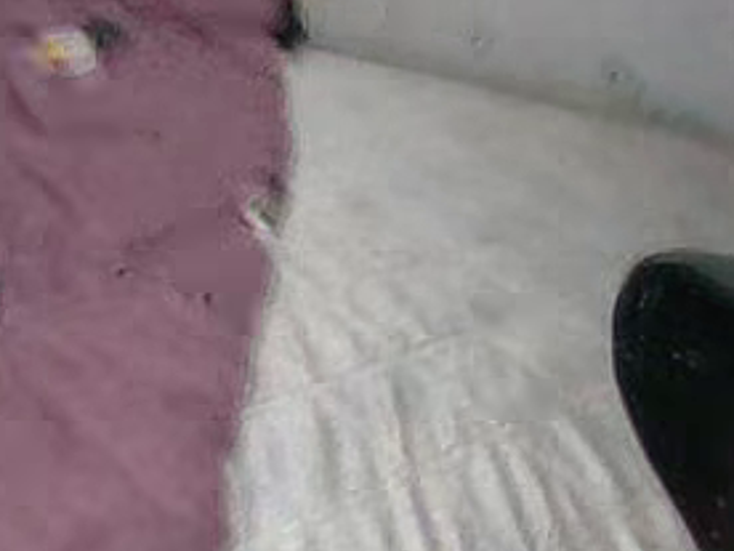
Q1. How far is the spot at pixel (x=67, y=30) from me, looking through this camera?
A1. roughly 106.6 centimetres

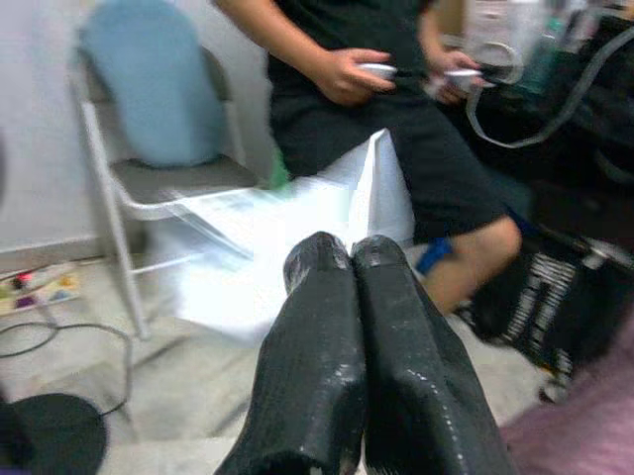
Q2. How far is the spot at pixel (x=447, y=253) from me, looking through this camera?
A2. roughly 83.6 centimetres

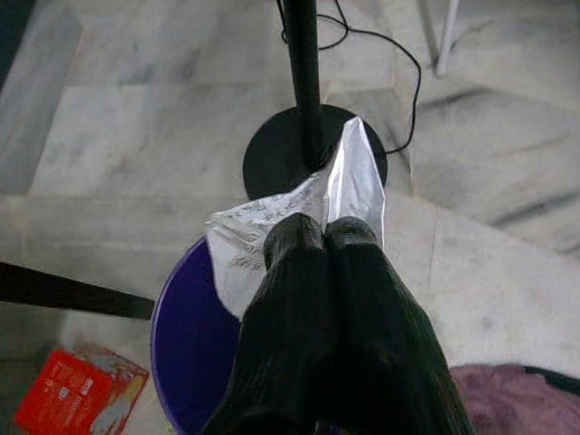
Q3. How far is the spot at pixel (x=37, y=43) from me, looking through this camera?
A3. roughly 92.9 centimetres

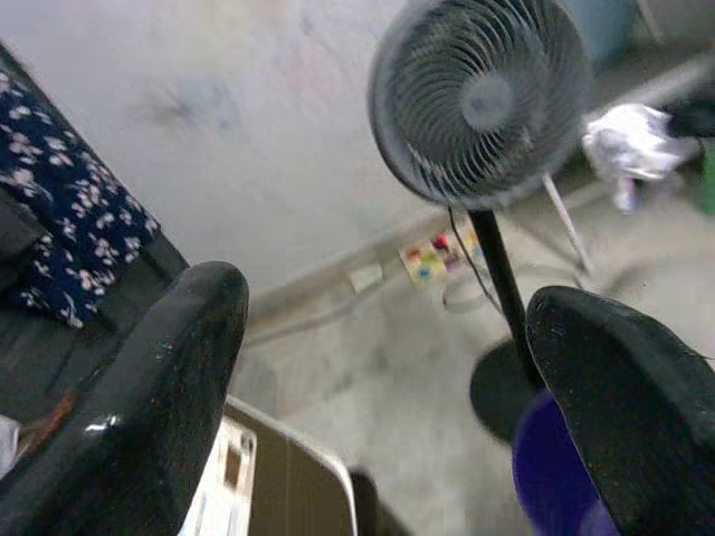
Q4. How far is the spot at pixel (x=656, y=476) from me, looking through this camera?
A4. roughly 6.4 centimetres

